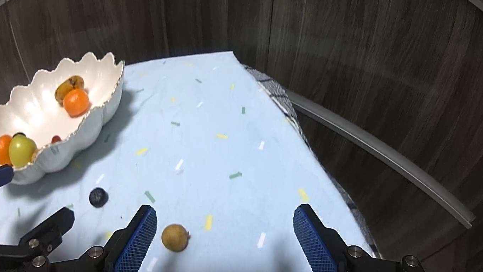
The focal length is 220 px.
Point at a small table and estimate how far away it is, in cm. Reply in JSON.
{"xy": [207, 124], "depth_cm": 28.1}
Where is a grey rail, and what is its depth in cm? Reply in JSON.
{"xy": [380, 148], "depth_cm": 33.5}
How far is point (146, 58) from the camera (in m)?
0.616
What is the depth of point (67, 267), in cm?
6.2
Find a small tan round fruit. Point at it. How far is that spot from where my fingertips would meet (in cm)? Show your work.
Where the fingertips would meet: pixel (226, 208), depth: about 12.9 cm
Small tan round fruit: pixel (174, 237), depth: about 16.1 cm
Forward = object depth - fingertip depth = 16.1 - 12.9 = 3.2 cm
Right of the fingertips: about -4.1 cm
Down from the fingertips: about 3.5 cm
Straight-line distance = sqrt(forward^2 + right^2 + down^2) = sqrt(3.2^2 + (-4.1)^2 + 3.5^2) = 6.3 cm
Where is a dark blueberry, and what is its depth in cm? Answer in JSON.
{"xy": [98, 197], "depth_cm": 19.3}
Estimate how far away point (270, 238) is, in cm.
17.5
